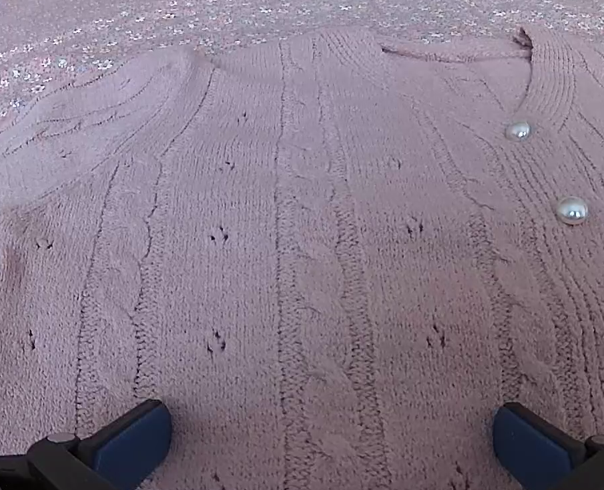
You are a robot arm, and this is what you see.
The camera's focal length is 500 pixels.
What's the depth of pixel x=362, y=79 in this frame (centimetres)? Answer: 29.7
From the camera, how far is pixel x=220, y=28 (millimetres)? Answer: 405
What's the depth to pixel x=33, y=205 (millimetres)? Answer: 230
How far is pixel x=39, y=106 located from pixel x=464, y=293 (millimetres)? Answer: 323
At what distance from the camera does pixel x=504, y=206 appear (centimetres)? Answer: 20.2
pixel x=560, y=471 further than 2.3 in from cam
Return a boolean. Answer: True
